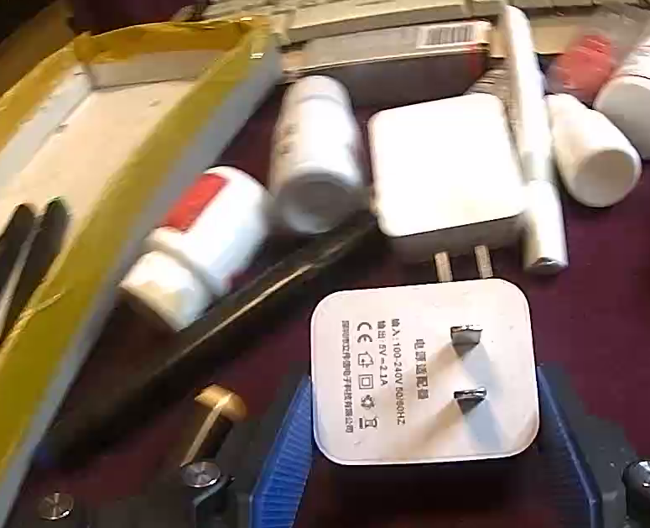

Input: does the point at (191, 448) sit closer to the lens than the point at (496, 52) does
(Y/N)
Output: Y
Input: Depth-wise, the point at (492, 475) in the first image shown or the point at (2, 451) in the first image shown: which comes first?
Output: The point at (492, 475) in the first image shown, by the look of it.
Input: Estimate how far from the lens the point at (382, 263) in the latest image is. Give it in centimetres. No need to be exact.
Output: I'd estimate 17 cm.
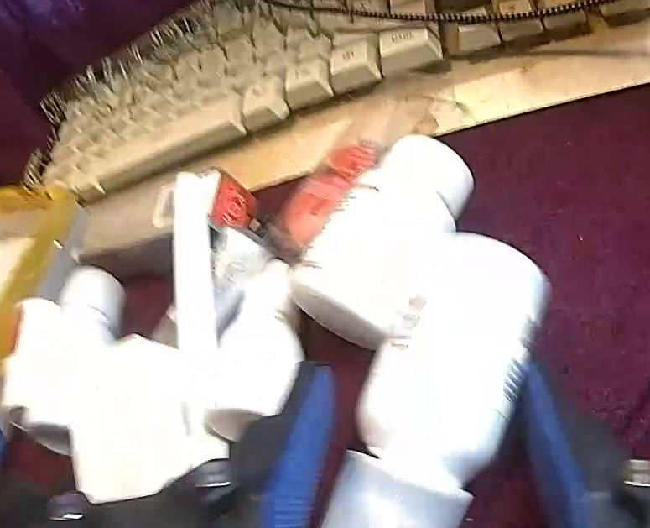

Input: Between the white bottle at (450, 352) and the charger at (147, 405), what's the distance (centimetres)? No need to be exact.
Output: I get 9 cm.
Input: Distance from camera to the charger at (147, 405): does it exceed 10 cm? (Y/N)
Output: Y
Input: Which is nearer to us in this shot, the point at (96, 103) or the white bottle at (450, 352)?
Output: Going with the white bottle at (450, 352).
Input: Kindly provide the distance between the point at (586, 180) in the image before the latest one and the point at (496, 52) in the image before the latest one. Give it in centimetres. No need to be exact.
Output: Around 8 cm, point to point.
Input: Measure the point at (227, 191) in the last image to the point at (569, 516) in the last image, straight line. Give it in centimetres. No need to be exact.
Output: roughly 17 cm
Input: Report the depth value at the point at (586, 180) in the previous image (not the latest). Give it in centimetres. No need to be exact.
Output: That's 15 cm.
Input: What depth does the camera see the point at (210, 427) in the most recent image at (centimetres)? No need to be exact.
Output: Somewhere near 14 cm.
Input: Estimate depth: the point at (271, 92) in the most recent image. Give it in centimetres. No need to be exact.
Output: 23 cm.
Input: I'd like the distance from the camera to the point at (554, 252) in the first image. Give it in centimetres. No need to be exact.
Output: Somewhere near 15 cm.
